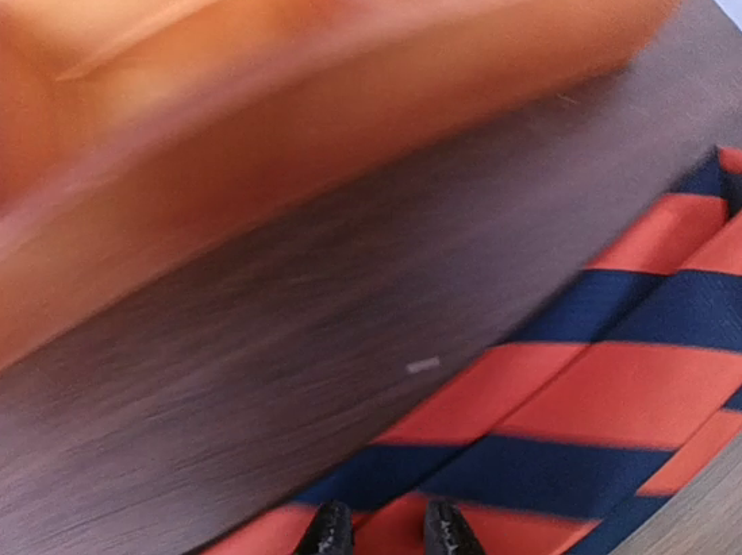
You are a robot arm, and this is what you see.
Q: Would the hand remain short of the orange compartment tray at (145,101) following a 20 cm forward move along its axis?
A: no
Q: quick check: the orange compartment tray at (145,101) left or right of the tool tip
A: left
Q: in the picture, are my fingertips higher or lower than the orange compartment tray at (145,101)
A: lower
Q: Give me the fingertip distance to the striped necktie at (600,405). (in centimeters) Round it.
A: about 5 cm
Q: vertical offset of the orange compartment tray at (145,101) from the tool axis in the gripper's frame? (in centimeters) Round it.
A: 9 cm up
